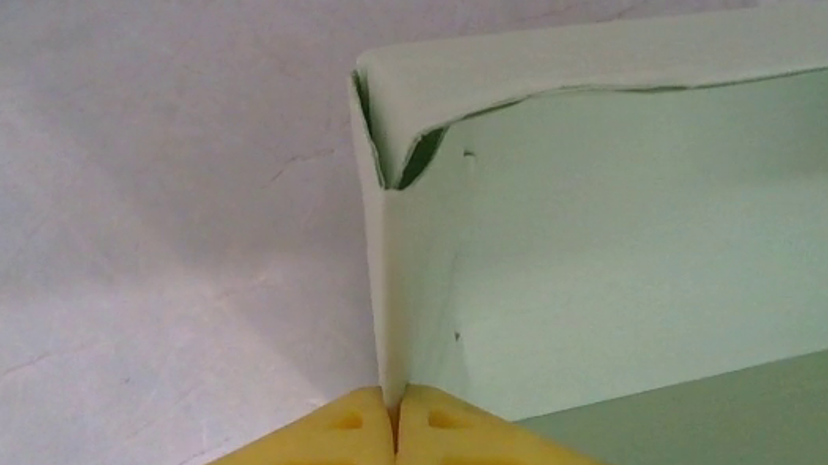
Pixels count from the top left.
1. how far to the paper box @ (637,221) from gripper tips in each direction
right 5.7 centimeters / up 0.2 centimeters / forward 5.9 centimeters
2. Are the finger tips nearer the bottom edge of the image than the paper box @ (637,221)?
yes
